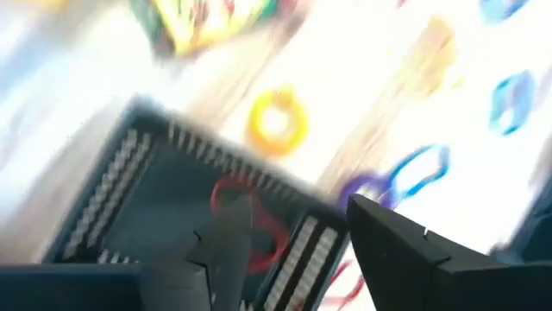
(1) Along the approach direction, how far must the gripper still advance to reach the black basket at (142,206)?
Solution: 76 millimeters
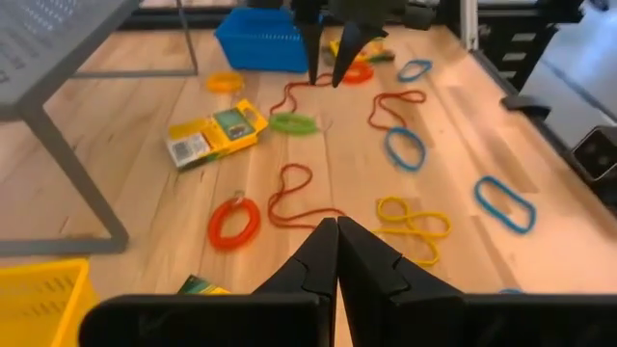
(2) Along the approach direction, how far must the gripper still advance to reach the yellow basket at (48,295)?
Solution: 81 millimeters
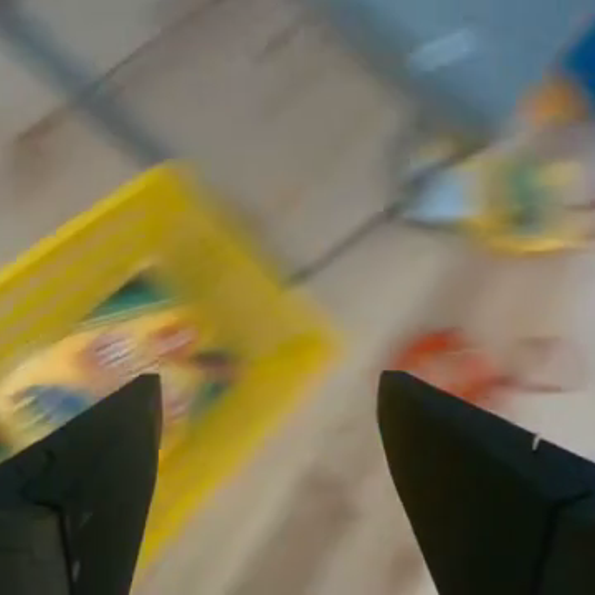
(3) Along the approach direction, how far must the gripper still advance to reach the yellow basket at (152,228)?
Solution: 155 millimeters
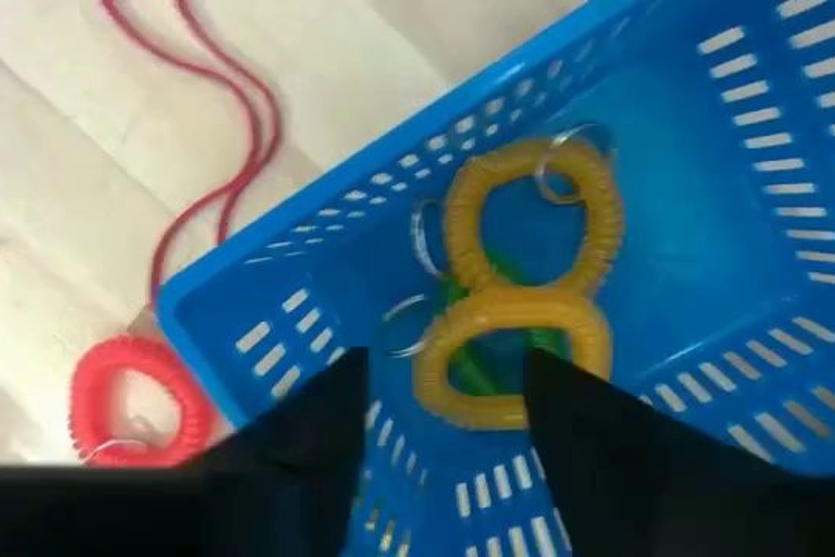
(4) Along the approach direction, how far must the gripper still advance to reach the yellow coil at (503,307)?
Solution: 20 millimeters
